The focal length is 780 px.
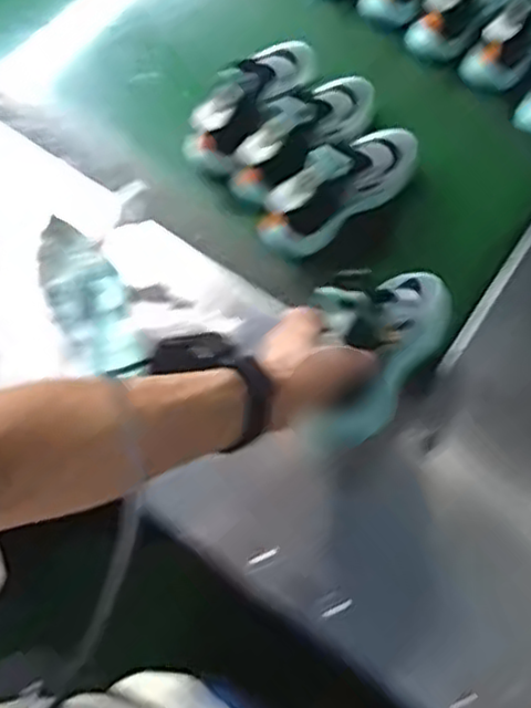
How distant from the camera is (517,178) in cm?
93.3

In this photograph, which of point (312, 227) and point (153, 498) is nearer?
point (153, 498)

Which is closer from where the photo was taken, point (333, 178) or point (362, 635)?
point (362, 635)

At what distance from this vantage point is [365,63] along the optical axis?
1.067 m

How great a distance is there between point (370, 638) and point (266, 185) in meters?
0.474

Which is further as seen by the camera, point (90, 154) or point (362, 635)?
point (90, 154)

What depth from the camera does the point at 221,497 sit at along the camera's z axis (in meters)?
0.760

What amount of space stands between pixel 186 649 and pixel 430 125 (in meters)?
0.802

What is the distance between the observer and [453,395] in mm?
801

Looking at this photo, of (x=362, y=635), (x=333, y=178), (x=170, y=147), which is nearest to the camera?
(x=362, y=635)

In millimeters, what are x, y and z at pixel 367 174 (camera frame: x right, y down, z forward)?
(115, -202, 855)

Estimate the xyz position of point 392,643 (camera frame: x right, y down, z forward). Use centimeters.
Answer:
(11.6, 26.0, 72.5)

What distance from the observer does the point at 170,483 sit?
753mm

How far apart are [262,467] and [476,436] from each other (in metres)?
0.218

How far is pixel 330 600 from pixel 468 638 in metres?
0.129

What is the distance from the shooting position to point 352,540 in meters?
0.756

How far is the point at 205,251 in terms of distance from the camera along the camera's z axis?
0.880 m

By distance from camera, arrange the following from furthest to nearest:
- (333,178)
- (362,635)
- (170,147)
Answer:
1. (170,147)
2. (333,178)
3. (362,635)

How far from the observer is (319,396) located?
0.599m

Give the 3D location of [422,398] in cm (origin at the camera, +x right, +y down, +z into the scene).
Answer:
(16.1, 4.6, 79.6)

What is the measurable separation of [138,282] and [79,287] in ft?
0.225

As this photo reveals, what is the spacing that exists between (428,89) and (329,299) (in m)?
0.514

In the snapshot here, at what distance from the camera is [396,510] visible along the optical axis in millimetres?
764
